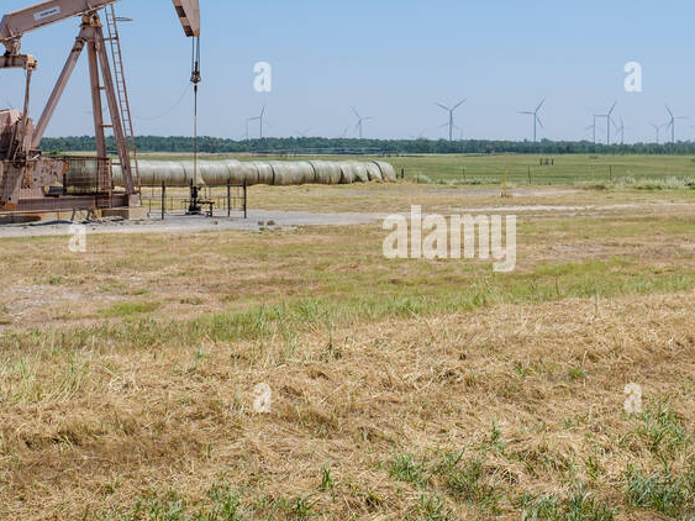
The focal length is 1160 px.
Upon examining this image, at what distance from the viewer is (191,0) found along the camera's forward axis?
126 ft

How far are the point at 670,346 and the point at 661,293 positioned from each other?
4715 millimetres

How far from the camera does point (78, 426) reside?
901 cm

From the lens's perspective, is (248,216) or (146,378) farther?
(248,216)

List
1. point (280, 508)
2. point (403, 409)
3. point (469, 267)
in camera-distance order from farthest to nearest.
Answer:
1. point (469, 267)
2. point (403, 409)
3. point (280, 508)

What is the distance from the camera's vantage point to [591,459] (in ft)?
29.2

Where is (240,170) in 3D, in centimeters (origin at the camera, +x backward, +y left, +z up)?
(-7651, 692, 581)

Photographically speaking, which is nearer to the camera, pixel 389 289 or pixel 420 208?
pixel 389 289

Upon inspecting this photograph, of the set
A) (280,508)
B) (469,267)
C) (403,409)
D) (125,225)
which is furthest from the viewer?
(125,225)

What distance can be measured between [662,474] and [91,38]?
3211 cm

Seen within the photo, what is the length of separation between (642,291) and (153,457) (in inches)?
453

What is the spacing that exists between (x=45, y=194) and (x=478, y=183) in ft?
147

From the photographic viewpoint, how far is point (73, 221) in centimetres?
3868

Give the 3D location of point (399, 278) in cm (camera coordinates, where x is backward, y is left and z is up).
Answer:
(-2337, -106, -36)

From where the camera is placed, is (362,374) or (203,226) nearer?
(362,374)

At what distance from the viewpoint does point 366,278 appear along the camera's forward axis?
23.4m

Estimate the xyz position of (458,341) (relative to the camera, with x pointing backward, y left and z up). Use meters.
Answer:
(-12.27, -1.19, -0.86)

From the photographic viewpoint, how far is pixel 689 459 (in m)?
9.19

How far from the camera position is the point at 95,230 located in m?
35.4

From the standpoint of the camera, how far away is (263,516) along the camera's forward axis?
7.75 m

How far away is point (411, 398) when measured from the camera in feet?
33.8

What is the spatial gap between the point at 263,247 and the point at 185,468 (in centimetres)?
2164

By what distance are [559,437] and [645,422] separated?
1097mm
